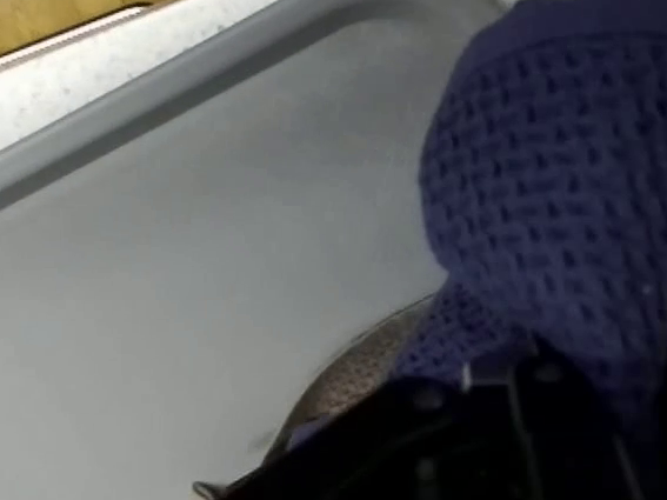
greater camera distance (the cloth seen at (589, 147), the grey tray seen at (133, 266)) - The grey tray
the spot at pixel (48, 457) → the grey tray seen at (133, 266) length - 9.7 cm
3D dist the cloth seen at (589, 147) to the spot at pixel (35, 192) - 24.9 cm
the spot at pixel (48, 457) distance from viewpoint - 37.9 cm
